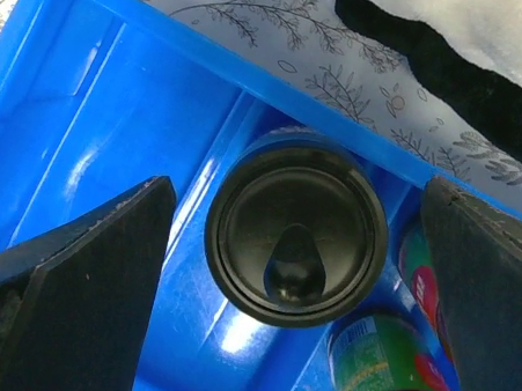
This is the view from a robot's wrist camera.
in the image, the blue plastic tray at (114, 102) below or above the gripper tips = above
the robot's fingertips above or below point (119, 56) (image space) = below
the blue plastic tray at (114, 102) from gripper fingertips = 16 centimeters
